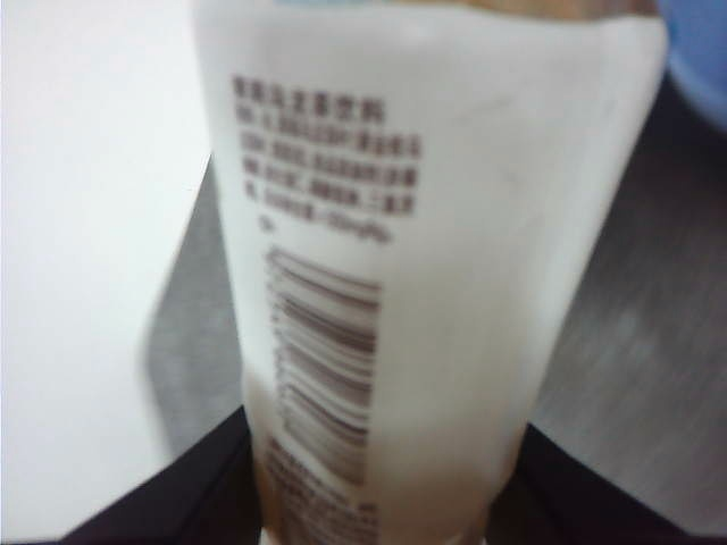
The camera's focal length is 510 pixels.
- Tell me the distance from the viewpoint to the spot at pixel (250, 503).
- Somewhere near 96 millimetres.
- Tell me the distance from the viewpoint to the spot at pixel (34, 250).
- Somewhere near 568 millimetres.
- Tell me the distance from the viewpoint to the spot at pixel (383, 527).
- Somewhere near 65 millimetres.
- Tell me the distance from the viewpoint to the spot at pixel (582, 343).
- Somewhere near 275 millimetres.
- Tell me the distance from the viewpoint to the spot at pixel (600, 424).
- Somewhere near 266 millimetres.
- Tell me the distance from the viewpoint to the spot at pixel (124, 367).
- Somewhere near 735 millimetres.
